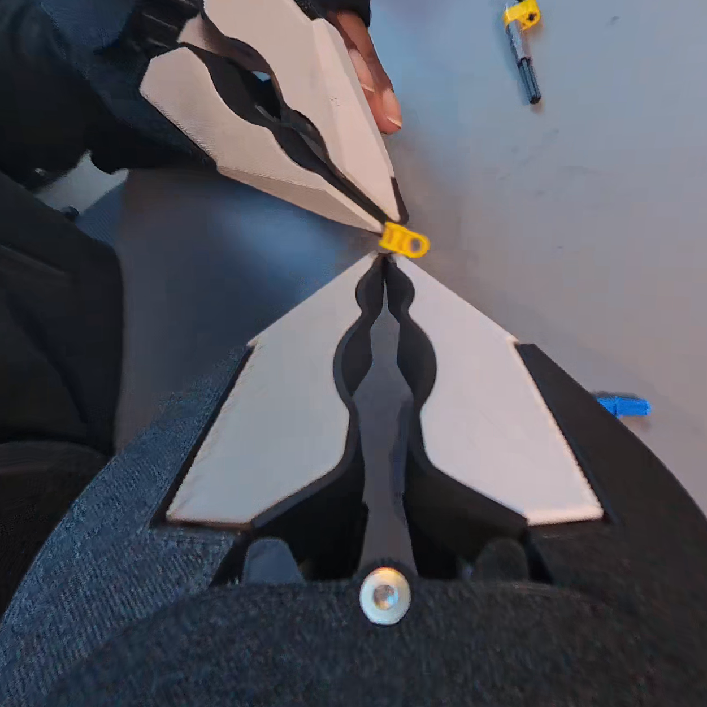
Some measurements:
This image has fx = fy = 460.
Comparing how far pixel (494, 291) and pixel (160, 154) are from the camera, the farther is pixel (160, 154).
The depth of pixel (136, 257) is 29.9 cm.
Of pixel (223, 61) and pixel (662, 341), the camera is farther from pixel (223, 61).
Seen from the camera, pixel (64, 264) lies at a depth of 26.5 cm.
